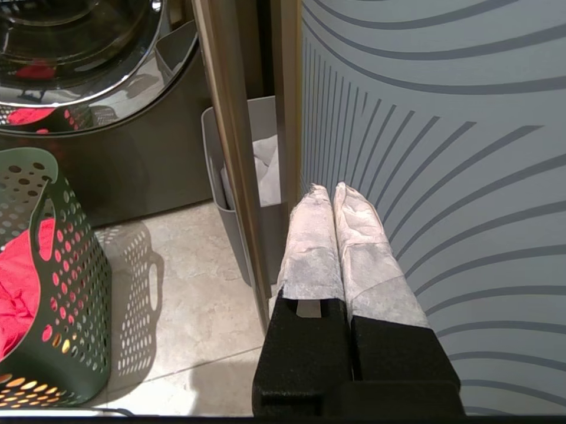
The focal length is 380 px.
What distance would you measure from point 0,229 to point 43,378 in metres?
0.370

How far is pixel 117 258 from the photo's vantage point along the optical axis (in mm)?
869

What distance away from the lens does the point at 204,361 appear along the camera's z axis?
0.733 m

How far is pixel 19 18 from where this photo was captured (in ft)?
1.806

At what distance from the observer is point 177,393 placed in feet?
2.282

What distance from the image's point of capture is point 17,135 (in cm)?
67.4

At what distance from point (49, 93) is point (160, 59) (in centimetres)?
18.9

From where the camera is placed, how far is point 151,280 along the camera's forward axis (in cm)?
83.9

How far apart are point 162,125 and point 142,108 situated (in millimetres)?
56

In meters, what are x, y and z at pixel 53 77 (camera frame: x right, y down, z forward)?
(-0.368, -0.216, 0.626)

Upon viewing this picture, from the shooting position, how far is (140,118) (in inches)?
28.06

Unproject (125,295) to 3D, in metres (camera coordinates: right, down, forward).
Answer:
(-0.331, 0.176, 0.820)

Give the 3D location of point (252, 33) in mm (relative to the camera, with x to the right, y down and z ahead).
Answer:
(-53, -314, 672)

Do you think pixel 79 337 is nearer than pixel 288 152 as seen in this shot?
No

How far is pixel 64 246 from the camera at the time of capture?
1.969 ft

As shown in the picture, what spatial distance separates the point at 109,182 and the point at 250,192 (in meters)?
0.576

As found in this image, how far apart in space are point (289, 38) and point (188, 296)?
2.177 ft

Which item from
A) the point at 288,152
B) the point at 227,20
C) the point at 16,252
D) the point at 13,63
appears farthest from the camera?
the point at 16,252

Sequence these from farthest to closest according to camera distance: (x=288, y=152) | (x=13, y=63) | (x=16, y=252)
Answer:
(x=16, y=252) → (x=13, y=63) → (x=288, y=152)

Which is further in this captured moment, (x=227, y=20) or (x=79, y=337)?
(x=79, y=337)

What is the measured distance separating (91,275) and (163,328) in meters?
0.176

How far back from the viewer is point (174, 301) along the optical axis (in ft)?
2.659

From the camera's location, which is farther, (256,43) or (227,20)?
(256,43)
